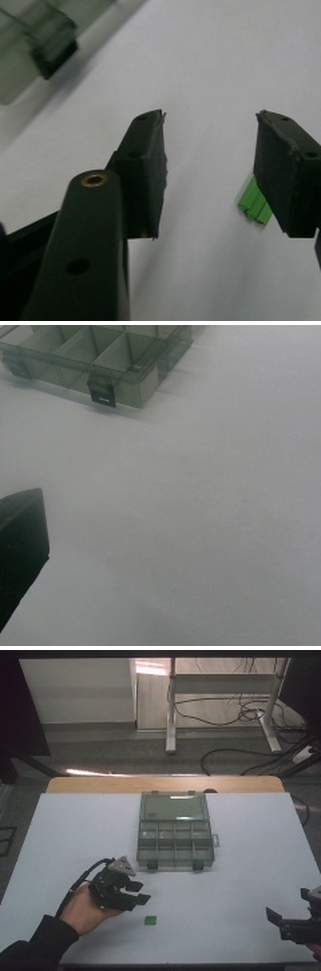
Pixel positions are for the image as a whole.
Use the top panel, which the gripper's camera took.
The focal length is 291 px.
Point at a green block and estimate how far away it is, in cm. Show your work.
Position in the image: (253, 204)
Opposite edges: (245, 189), (264, 225)
Apparent span = √((264 − 245)² + (225 − 189)²) = 41 px
Actual span ≈ 2.1 cm
Distance = focal length × actual span ÷ apparent span = 291 × 2.1 ÷ 41 = 14.9 cm
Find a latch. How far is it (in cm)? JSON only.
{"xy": [54, 54], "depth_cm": 14.3}
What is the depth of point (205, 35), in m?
0.191
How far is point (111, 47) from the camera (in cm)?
17.6
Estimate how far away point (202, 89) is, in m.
0.178
